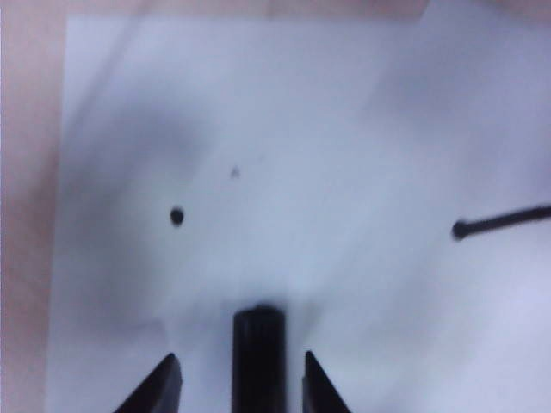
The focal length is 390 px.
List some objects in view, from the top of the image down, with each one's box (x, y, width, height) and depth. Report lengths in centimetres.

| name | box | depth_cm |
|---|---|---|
| white paper sheet | [47, 2, 504, 411] | 12.0 |
| black stick | [452, 206, 99, 34] | 11.7 |
| small black bead | [170, 207, 14, 19] | 12.3 |
| black stick | [232, 305, 55, 108] | 11.1 |

